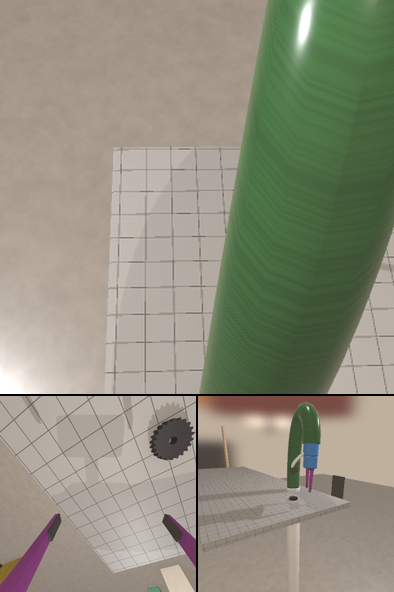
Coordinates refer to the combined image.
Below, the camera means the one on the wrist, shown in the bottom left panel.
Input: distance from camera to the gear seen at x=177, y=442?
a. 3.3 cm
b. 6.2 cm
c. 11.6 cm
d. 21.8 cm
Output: c. 11.6 cm
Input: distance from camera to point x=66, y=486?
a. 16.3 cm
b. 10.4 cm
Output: a. 16.3 cm
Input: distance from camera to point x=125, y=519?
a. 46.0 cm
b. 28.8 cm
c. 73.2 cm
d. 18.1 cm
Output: d. 18.1 cm
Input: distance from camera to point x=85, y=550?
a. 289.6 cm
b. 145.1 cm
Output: b. 145.1 cm
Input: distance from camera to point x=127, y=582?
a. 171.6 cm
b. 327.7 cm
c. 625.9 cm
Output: a. 171.6 cm
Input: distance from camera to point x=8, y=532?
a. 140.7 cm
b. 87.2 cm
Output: a. 140.7 cm
